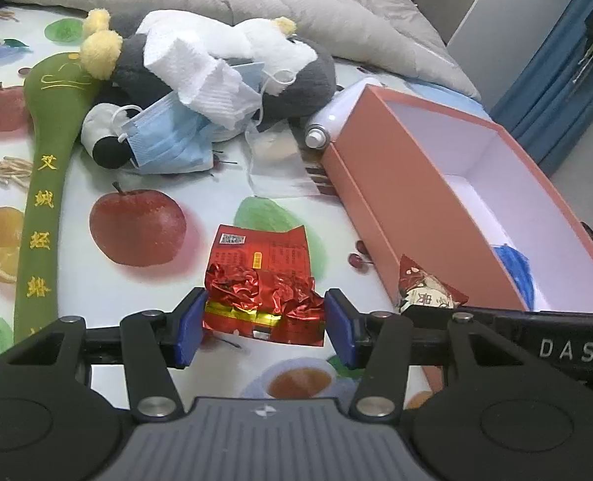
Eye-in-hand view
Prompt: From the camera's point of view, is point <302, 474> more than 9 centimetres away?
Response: no

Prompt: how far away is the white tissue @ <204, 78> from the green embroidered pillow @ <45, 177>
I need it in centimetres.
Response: Just about 15.9 centimetres.

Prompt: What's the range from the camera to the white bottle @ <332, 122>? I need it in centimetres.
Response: Maybe 43.7 centimetres.

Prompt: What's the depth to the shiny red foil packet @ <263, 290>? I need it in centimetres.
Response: It's roughly 16.0 centimetres from the lens.

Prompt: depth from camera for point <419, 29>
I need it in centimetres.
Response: That's 109.0 centimetres.

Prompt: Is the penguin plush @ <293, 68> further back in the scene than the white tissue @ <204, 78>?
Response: yes

